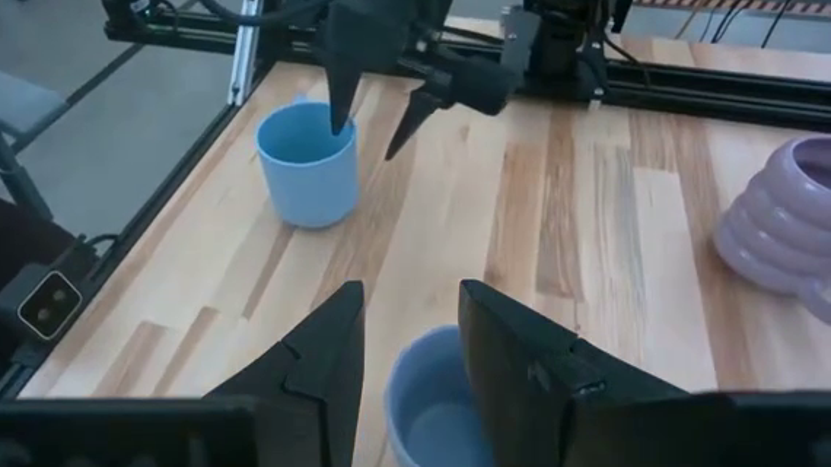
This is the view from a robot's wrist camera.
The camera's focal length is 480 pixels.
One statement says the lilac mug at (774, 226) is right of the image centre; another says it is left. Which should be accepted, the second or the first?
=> the first
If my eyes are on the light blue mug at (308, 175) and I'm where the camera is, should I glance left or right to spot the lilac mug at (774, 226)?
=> right
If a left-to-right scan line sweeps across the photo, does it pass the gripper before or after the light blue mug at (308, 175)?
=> after
